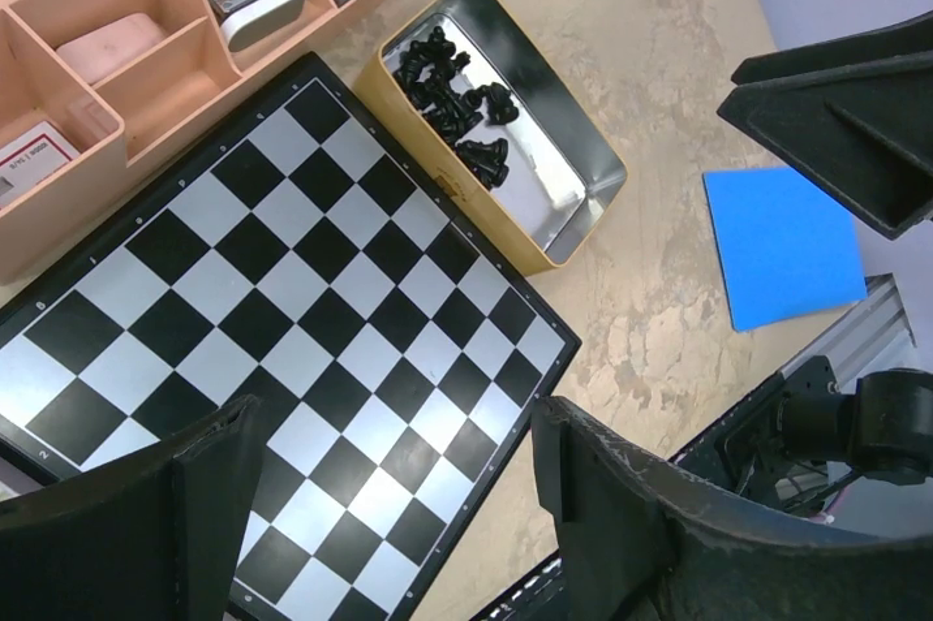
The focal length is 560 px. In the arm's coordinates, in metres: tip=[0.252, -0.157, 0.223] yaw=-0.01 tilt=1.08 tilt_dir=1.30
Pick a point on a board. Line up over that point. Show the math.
Board: at (291, 279)
Where the gripper would land: (267, 414)
Error right in the picture ≈ 0.008 m
Error up in the picture ≈ 0.080 m
Picture right, in the arm's axes = (cos(yaw), sin(yaw)) = (cos(-0.01), sin(-0.01)) = (1.000, -0.010)
Picture up, in the arm's axes = (-sin(yaw), cos(yaw)) = (0.010, 1.000)
Move = error right · picture right + error up · picture up = 0.008 · (1.000, -0.010) + 0.080 · (0.010, 1.000) = (0.009, 0.080) m
Target = tip + move = (0.252, -0.157) + (0.009, 0.080) = (0.261, -0.077) m
Length of the move = √(0.009² + 0.080²) = 0.081 m
Already lined up (within 0.02 m)? 0.081 ≥ 0.02, so no
